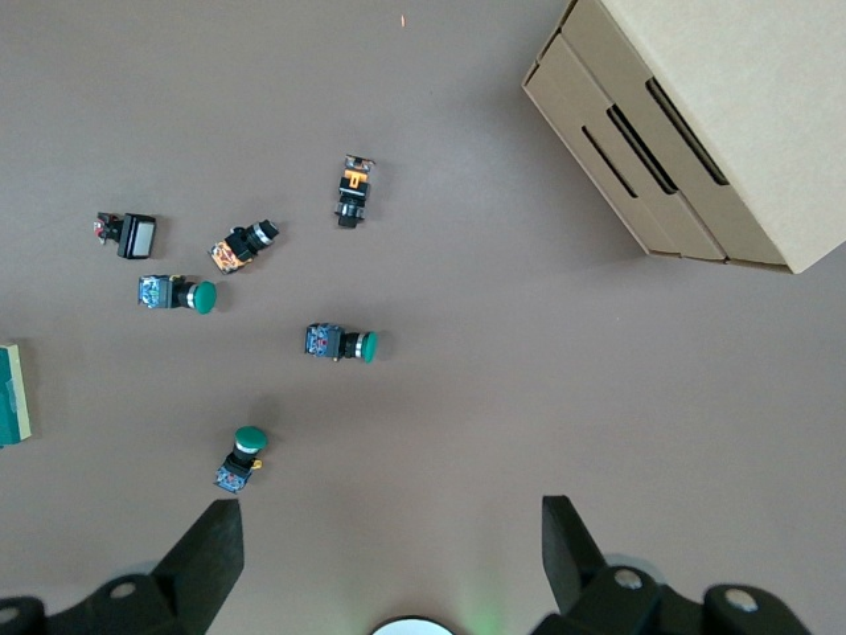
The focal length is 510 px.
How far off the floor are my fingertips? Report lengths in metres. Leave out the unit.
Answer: 0.446
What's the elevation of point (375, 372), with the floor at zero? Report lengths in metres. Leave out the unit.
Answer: 0.000
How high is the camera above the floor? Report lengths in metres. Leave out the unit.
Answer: 0.596
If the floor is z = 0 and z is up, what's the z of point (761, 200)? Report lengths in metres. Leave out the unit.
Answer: 0.250
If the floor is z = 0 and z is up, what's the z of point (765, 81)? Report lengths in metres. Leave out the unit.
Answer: 0.250
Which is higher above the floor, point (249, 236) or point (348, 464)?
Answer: point (249, 236)
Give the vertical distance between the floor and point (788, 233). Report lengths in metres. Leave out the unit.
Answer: 0.250
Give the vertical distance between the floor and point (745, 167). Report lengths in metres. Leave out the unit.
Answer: 0.250
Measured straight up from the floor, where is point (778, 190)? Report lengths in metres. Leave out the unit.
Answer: 0.250
